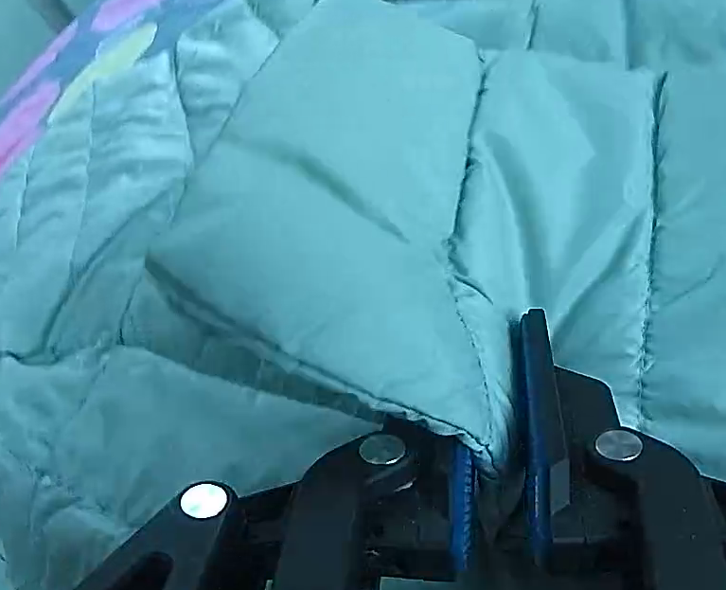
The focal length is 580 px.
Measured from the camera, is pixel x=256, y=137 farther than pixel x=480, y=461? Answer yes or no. yes
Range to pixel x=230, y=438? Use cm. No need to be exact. From the lens, pixel x=230, y=438 is about 14 cm away.
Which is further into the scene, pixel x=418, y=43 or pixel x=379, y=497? Ranking pixel x=418, y=43 and pixel x=379, y=497 by depth, the farther comes out as pixel x=418, y=43.
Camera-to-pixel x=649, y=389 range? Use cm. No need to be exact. From where the picture was taken, pixel x=649, y=389 is about 11 cm away.
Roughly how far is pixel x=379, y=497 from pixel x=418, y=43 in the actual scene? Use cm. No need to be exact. The segment joining pixel x=379, y=497 and pixel x=418, y=43 has a length of 12 cm.
